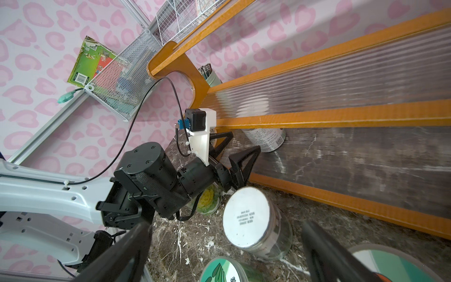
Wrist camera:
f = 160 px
How much distance separates the camera from the plain-lid jar at <257, 226>? Use a full sentence. Answer: The distance between the lens and the plain-lid jar at <257, 226> is 22.6 cm.
Give your best guess for how wide the plain-lid jar at <257, 226> is. Use a full sentence. Answer: The plain-lid jar at <257, 226> is roughly 7.9 cm across.
